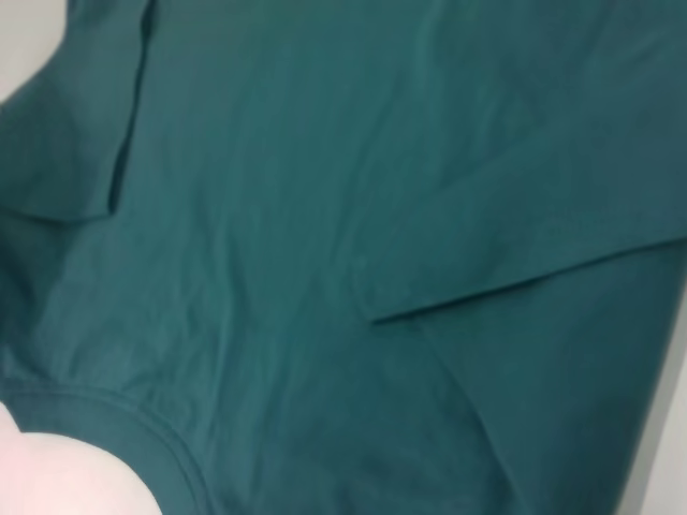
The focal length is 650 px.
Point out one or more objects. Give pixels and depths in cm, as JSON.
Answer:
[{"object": "shirt", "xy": [323, 215], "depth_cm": 30.8}]

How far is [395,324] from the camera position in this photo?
265mm

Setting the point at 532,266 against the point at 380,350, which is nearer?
the point at 532,266

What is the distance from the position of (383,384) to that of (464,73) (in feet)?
0.456

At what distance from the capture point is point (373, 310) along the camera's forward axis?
0.887 feet

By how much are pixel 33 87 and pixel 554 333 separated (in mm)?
452

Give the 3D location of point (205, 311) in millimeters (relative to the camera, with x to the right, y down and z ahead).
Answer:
(-73, 26, 330)

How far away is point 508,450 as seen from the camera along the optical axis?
0.735 ft

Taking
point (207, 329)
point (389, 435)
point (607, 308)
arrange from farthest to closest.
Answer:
point (207, 329) → point (389, 435) → point (607, 308)

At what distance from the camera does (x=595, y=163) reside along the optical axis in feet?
0.764

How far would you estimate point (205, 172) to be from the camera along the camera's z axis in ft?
1.215

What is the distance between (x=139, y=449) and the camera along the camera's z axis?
325 millimetres

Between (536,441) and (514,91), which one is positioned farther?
(514,91)

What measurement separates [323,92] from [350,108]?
0.94 inches

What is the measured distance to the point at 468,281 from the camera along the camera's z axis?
9.74 inches

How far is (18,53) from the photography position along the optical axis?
0.575 meters

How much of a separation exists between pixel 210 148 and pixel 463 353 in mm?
205

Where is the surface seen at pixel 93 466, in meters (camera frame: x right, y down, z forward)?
(-0.132, 0.106, 0.338)
